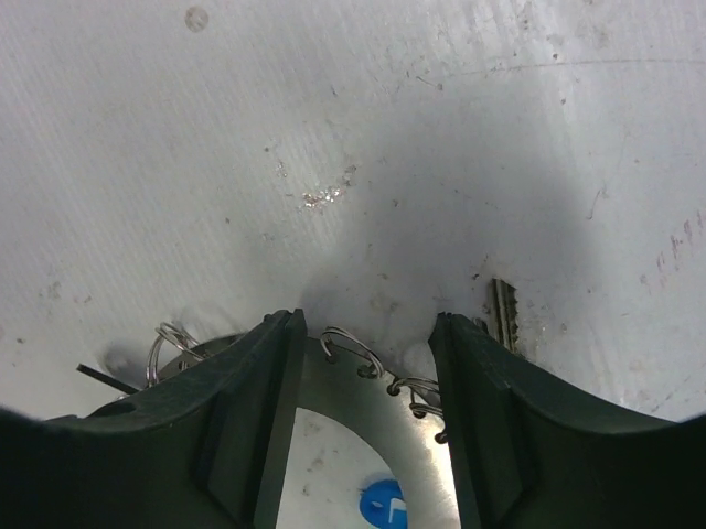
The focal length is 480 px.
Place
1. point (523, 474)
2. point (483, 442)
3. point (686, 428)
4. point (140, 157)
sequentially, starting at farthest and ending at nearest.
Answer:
point (140, 157) → point (483, 442) → point (523, 474) → point (686, 428)

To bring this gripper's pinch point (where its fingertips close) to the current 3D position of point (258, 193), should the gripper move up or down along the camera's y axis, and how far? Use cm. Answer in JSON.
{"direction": "up", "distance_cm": 4.0}

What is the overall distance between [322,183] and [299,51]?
1.46 inches

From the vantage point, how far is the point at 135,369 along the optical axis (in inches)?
7.12

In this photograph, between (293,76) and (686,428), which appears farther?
(293,76)

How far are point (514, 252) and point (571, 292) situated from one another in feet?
0.069

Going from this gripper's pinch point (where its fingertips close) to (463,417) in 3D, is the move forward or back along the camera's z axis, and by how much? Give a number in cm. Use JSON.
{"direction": "back", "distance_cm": 3.9}

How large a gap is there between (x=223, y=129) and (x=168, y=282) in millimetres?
57

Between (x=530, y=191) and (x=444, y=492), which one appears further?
(x=444, y=492)

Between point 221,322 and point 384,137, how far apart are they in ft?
0.275

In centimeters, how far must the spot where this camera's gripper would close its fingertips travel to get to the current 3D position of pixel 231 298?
4.8

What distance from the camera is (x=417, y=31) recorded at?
0.126 meters

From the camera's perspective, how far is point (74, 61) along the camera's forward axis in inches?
5.86

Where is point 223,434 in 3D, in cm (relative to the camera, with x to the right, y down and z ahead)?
(-2.0, 2.7, 7.7)

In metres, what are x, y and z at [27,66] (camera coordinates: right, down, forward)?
(-0.101, -0.062, 0.153)

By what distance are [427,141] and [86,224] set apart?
0.117 metres

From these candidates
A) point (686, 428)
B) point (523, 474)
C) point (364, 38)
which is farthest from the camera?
point (364, 38)

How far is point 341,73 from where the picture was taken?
133 mm

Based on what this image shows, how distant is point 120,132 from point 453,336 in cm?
11.9

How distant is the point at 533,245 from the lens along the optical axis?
136 mm

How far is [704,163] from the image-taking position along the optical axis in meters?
0.120

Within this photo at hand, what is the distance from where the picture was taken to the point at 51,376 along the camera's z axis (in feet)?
0.625

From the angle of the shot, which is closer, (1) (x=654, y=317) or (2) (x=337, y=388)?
(1) (x=654, y=317)

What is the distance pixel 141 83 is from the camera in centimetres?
14.6

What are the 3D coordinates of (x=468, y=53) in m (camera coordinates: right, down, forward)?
(0.031, -0.056, 0.125)

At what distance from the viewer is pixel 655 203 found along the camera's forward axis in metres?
0.126

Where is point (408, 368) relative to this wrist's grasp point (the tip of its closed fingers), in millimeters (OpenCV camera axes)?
(13, 16, 8)
